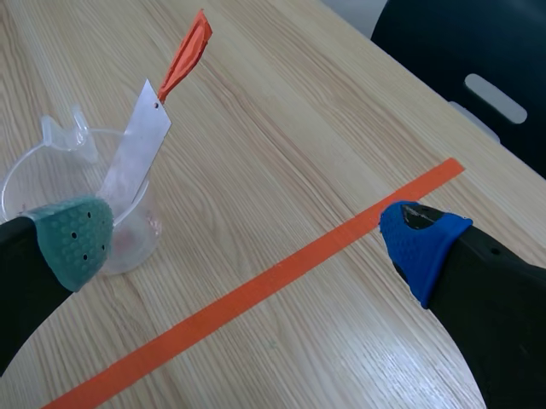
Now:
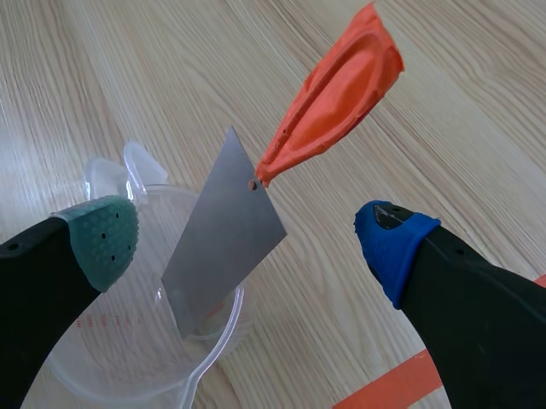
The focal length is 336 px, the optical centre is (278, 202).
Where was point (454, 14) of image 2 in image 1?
[313, 67]
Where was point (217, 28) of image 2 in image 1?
[147, 60]
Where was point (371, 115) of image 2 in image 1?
[254, 121]
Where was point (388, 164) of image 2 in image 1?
[263, 150]
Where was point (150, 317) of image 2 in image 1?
hidden
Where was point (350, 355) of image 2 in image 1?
[229, 268]
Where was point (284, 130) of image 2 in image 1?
[172, 69]
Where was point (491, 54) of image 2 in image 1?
[334, 91]
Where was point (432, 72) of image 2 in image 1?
[296, 98]
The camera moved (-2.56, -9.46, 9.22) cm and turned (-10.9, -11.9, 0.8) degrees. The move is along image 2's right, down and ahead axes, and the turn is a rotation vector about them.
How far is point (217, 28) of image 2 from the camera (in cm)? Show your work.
Match in image 1: (147, 60)
Lens distortion: small
With the camera's turn undone = (147, 60) rotated by (10.9, 11.9, -0.8) degrees = (211, -10)
Disparity in y = -10 - 28 = -38 px
Pixels from centre = -10 - 202 = -212 px
Depth = (focal length * move down - pixels from centre * move ahead) / disparity = (336 * (-9.46) - (-212) * 9.22) / (-38) = (-3178.56 - (-1954.64)) / (-38) = -1223.92 / (-38) = 32.2 cm
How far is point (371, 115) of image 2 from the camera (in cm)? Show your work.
Match in image 1: (254, 121)
Lens distortion: small
With the camera's turn undone = (254, 121) rotated by (10.9, 11.9, -0.8) degrees = (323, 48)
Disparity in y = 48 - 115 = -67 px
Pixels from centre = 48 - 202 = -154 px
Depth = (focal length * move down - pixels from centre * move ahead) / disparity = (336 * (-9.46) - (-154) * 9.22) / (-67) = (-3178.56 - (-1419.88)) / (-67) = -1758.68 / (-67) = 26.2 cm
